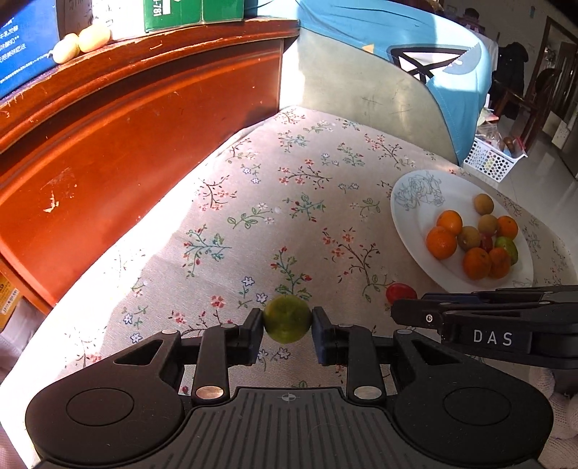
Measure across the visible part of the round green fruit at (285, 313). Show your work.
Actual size ≈ 2.6 cm
Opposite edges: (278, 296), (296, 340)
Size in pixels = √((296 − 278)² + (340 − 296)²) = 48 px
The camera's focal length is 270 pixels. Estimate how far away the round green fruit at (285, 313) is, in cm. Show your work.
Depth = focal length × actual size / size in pixels = 270 × 2.6 / 48 = 14.6 cm
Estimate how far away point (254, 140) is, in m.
0.336
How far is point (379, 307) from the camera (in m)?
0.206
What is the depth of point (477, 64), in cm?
23.1
